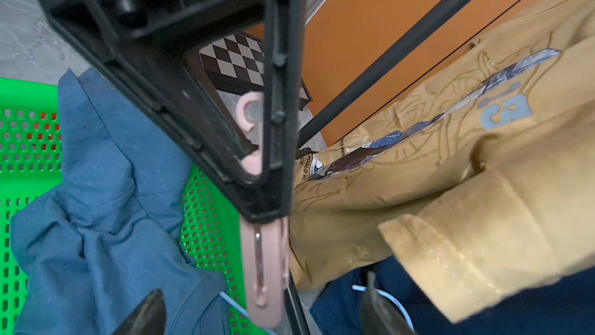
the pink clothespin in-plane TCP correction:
left: 0.001 m; up: 0.021 m
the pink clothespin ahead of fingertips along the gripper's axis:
0.008 m
